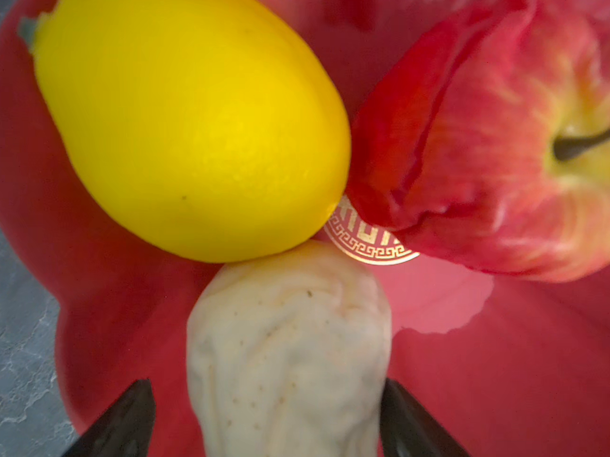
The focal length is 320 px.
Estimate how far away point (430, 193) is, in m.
0.072
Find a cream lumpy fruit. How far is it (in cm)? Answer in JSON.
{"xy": [287, 318], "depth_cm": 7.5}
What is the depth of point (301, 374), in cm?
7.1
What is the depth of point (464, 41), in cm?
7.1
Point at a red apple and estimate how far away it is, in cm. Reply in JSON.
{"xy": [503, 147], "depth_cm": 6.4}
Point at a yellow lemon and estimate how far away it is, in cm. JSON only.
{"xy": [189, 112], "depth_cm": 6.3}
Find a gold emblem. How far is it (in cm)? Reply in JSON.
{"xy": [360, 239], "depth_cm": 13.7}
